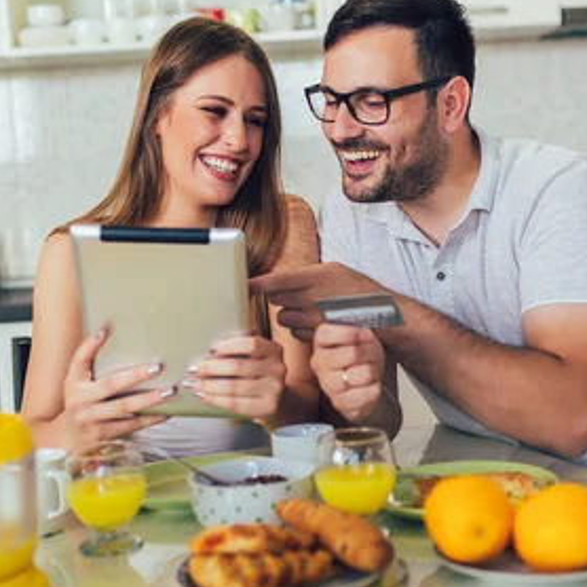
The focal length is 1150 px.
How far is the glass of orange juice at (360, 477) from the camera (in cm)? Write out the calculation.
Opposite edges: (359, 426), (359, 515)
Actual span ≈ 8.4 cm
Span in the image = 515 − 426 = 89 px
Depth = focal length × actual span / span in the image = 1150 × 8.4 / 89 = 108.5 cm
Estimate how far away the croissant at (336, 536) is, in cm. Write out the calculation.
Opposite edges: (286, 499), (386, 566)
Actual span ≈ 9.6 cm
Span in the image = √((386 − 286)² + (566 − 499)²) = 120 px
Depth = focal length × actual span / span in the image = 1150 × 9.6 / 120 = 92.0 cm
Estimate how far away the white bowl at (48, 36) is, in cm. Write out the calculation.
Opposite edges: (17, 38), (72, 35)
Actual span ≈ 14.0 cm
Span in the image = √((72 − 17)² + (38 − 35)²) = 55 px
Depth = focal length × actual span / span in the image = 1150 × 14.0 / 55 = 292.7 cm
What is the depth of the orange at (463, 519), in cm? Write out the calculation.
Opposite edges: (423, 519), (513, 519)
Actual span ≈ 7.4 cm
Span in the image = 513 − 423 = 90 px
Depth = focal length × actual span / span in the image = 1150 × 7.4 / 90 = 94.6 cm
